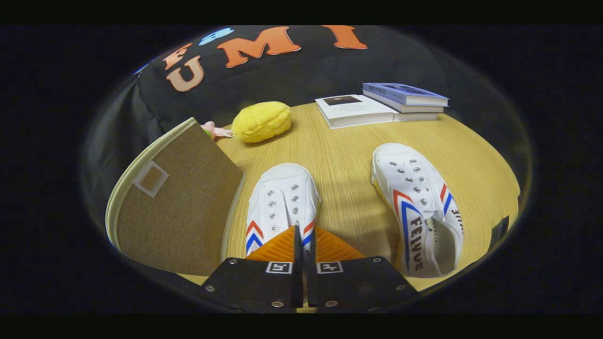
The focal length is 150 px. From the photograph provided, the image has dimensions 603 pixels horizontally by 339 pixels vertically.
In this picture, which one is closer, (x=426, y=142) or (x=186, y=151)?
(x=186, y=151)

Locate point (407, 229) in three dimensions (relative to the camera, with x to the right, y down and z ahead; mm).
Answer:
(86, 52, 103)

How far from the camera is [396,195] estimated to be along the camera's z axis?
13.0 cm

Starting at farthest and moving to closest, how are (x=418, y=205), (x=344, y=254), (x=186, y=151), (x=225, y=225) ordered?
(x=225, y=225) → (x=186, y=151) → (x=418, y=205) → (x=344, y=254)

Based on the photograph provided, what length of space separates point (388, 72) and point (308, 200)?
80.8 centimetres

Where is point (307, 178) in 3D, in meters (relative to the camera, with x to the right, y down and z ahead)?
(0.002, 0.003, 0.174)

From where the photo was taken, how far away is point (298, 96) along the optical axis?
2.109ft

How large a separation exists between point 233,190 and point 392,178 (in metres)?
0.227

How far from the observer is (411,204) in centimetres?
11.7

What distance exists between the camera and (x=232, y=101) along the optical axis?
25.27 inches

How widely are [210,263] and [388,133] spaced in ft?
1.281

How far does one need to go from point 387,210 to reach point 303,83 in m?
0.693

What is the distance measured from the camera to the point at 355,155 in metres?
0.250

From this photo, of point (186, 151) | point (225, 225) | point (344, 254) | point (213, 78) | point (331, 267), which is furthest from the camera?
point (213, 78)

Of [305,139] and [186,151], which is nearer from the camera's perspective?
[186,151]

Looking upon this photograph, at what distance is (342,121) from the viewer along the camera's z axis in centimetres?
32.9

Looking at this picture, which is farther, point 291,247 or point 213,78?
point 213,78

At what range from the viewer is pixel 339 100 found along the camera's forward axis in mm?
433

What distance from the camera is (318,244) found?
0.104 metres

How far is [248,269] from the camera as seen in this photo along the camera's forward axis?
0.062m

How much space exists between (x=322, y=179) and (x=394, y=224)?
0.409 feet

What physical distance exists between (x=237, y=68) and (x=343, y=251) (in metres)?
0.836

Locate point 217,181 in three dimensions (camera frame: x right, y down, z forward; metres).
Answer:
(-0.127, 0.010, 0.196)
